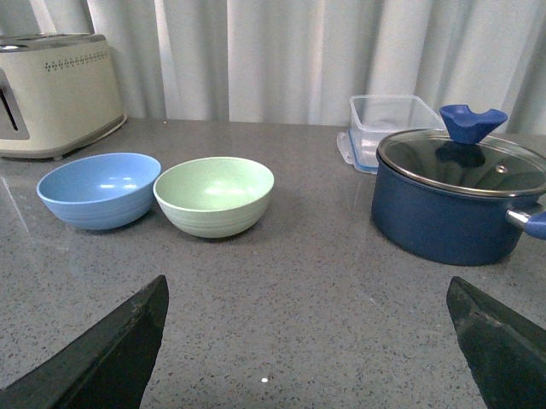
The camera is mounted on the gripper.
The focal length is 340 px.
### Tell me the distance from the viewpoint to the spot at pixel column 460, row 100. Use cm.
The camera is 68.9 cm from the spot at pixel column 460, row 100.

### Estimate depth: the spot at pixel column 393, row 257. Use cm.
Roughly 35.2 cm from the viewpoint.

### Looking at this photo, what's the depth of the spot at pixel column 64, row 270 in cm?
Approximately 33.6 cm.

